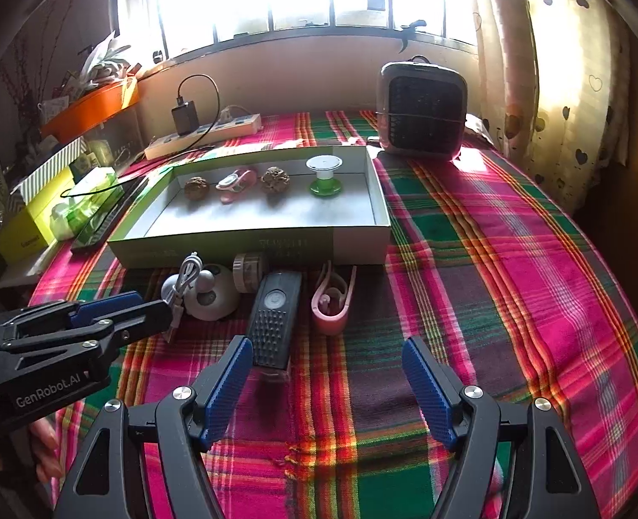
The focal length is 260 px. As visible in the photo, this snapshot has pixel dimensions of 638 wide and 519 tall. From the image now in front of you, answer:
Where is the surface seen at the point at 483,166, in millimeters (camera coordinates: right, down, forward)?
(242, -141, 314)

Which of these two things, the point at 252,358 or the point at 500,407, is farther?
the point at 252,358

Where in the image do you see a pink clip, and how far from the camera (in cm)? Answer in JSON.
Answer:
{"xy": [332, 301], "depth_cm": 15.6}

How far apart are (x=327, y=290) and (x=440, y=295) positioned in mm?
79

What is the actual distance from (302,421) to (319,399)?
0.049 ft

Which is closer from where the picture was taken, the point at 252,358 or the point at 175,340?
the point at 252,358

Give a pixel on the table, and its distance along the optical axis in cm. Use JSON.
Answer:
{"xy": [497, 285], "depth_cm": 16.5}

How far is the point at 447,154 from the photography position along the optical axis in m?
0.295

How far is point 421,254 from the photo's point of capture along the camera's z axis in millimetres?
191

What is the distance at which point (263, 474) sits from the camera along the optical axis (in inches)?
3.70

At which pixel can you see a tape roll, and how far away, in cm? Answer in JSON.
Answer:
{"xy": [248, 270], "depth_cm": 15.9}

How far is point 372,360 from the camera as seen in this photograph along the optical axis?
137 mm

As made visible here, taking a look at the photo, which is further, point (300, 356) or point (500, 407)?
point (300, 356)

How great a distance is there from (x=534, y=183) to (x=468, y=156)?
0.118m

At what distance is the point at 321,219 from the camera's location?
0.746 ft

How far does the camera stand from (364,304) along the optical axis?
0.164 metres

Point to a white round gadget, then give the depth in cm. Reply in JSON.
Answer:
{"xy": [213, 293], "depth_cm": 15.7}

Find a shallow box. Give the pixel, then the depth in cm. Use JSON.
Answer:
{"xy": [258, 242], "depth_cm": 17.4}

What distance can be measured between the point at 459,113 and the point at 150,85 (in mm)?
698

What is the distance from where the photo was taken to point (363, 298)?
0.168 metres

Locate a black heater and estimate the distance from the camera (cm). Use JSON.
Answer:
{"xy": [420, 112], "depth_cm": 26.5}

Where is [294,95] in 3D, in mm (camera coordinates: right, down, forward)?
(-60, -390, 529)

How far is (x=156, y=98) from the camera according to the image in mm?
486
